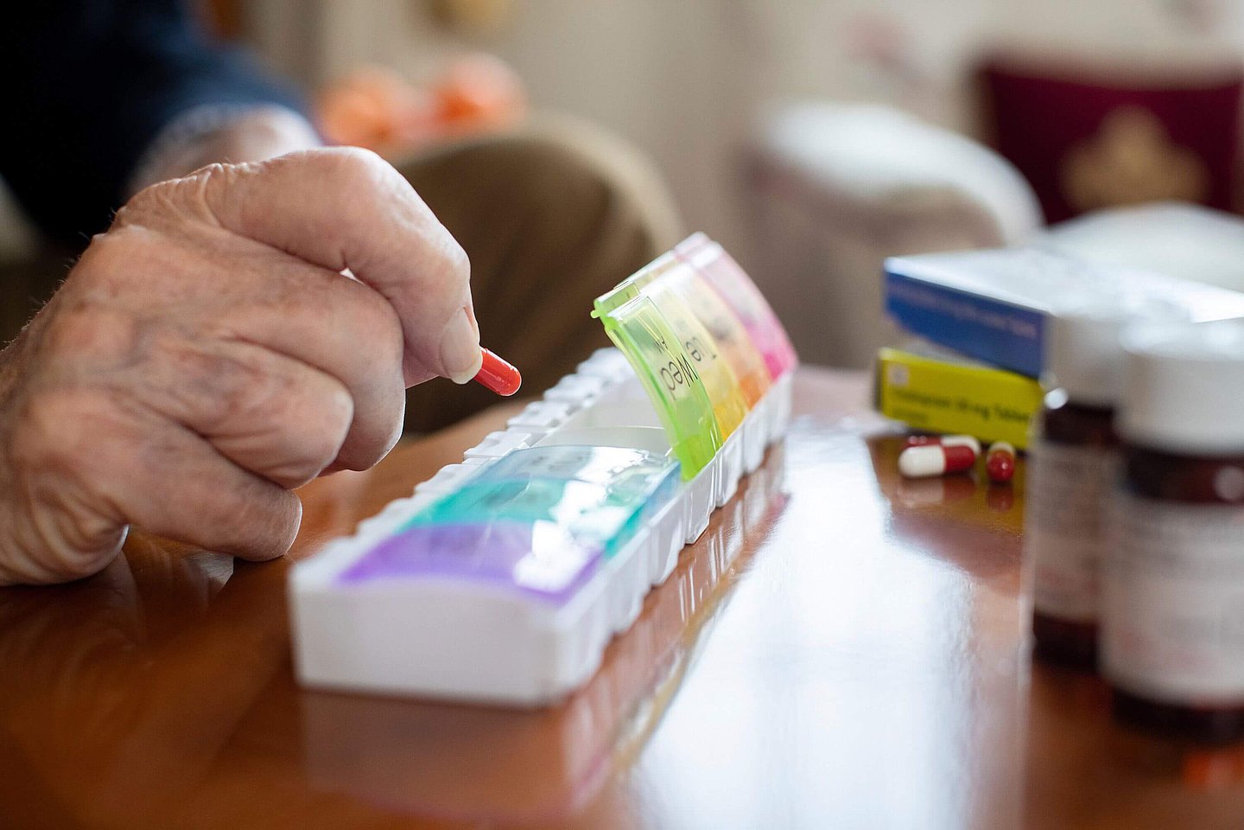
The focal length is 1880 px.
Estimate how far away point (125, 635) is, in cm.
50.5
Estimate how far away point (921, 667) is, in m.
0.47
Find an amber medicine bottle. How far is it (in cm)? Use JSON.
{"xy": [1071, 478], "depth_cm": 45.4}
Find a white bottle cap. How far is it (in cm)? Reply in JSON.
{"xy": [1094, 342], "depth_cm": 44.9}
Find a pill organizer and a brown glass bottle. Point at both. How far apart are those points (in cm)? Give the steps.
Pill organizer: pixel (559, 503), depth ~ 49.3 cm
Brown glass bottle: pixel (1090, 439), depth ~ 45.1 cm
Gap across the image ~ 13.0 cm
Depth gap = 49.3 - 45.1 = 4.2 cm
Total distance = sqrt(gap across the image**2 + depth gap**2) = sqrt(13.0**2 + 4.2**2) = 13.7 cm
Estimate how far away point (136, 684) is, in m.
0.48
